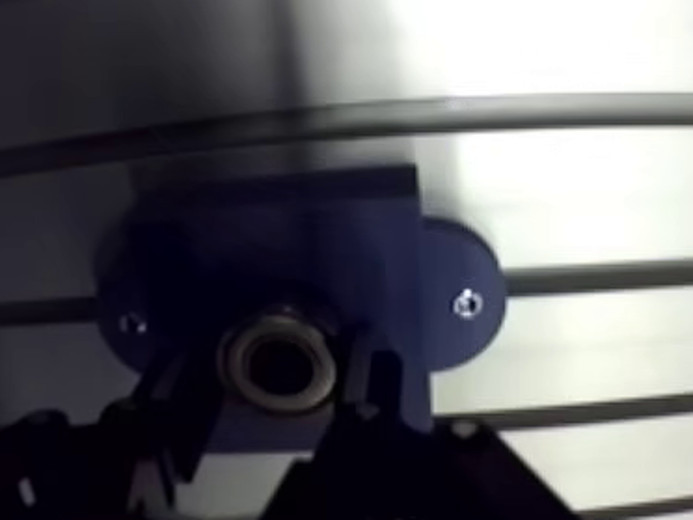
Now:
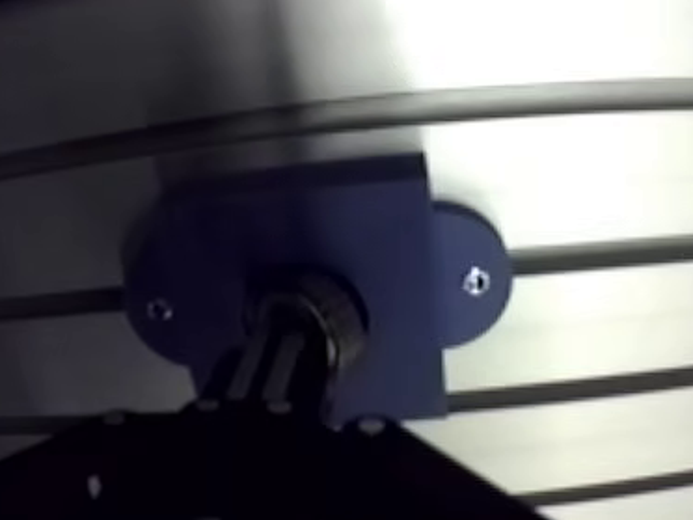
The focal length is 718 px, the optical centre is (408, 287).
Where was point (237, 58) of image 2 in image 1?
[217, 59]
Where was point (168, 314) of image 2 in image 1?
[142, 328]
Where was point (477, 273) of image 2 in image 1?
[469, 294]
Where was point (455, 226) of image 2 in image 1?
[447, 244]
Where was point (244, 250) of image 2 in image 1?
[221, 267]
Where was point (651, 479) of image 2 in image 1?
[643, 505]
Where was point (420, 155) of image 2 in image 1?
[411, 168]
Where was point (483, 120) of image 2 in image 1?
[480, 131]
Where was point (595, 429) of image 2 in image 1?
[588, 455]
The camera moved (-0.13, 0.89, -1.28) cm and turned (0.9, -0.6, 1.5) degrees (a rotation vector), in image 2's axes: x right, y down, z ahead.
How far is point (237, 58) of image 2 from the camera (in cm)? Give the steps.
In image 1: (217, 59)
Lens distortion: too large to triangulate
Depth by eye ≈ 18.6 cm
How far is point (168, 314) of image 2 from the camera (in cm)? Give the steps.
In image 1: (142, 328)
Lens distortion: too large to triangulate
Depth by eye ≈ 21.1 cm
